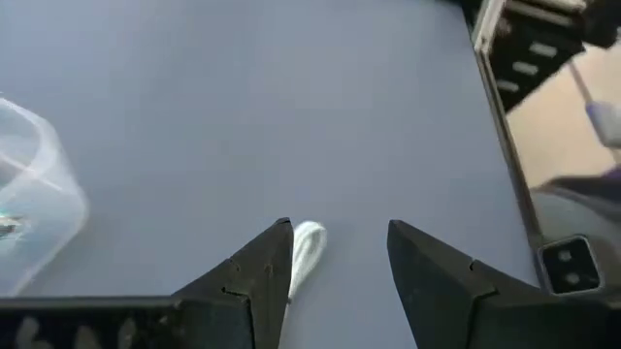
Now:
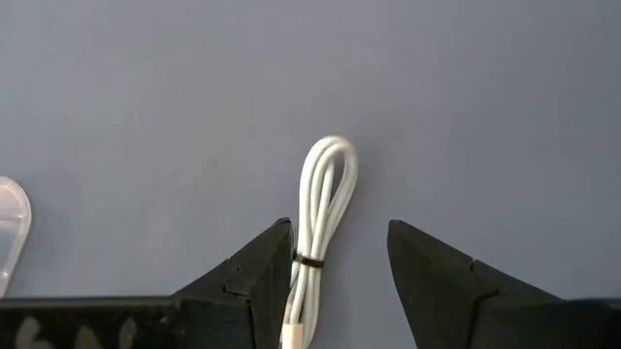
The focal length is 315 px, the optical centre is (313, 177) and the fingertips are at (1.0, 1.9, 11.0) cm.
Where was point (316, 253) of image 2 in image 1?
[291, 292]
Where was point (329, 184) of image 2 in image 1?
[308, 248]
